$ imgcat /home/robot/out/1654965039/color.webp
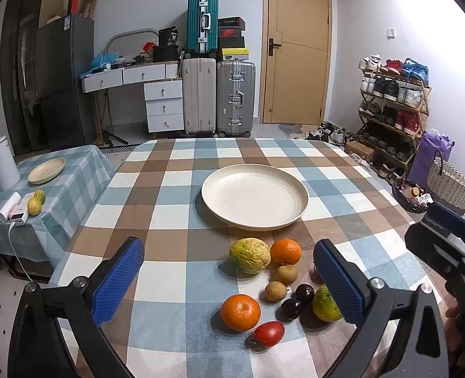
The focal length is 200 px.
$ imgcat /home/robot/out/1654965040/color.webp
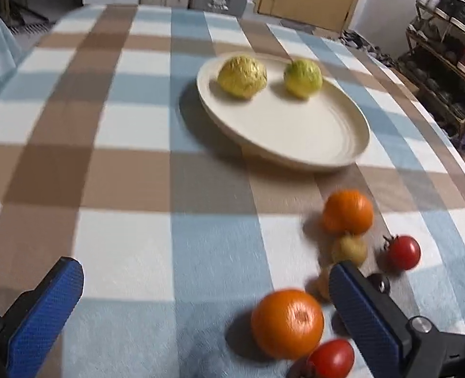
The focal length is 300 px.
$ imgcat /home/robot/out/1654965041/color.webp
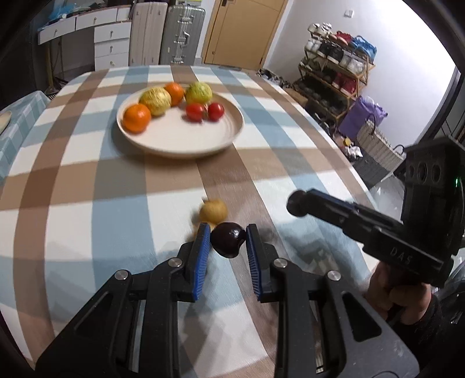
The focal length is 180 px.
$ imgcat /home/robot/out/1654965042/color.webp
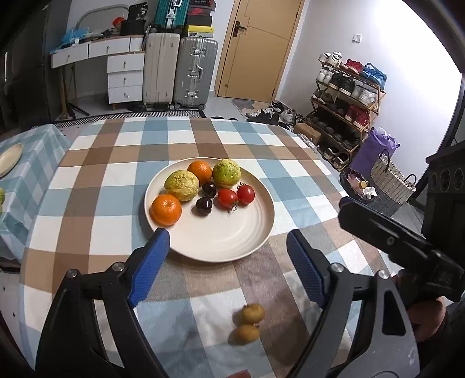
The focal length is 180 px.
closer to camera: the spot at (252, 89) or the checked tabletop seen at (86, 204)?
The checked tabletop seen at (86, 204).
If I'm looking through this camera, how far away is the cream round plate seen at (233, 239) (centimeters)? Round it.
25 cm.
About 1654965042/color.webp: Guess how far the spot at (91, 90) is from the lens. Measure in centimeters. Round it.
142 cm.
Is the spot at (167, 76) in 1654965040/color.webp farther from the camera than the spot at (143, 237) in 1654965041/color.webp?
Yes.
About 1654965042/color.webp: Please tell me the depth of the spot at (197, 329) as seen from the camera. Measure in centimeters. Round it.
15 cm.
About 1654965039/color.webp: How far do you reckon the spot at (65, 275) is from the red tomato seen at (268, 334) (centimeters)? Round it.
29 cm.
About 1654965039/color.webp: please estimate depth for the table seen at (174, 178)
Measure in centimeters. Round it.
45 cm.
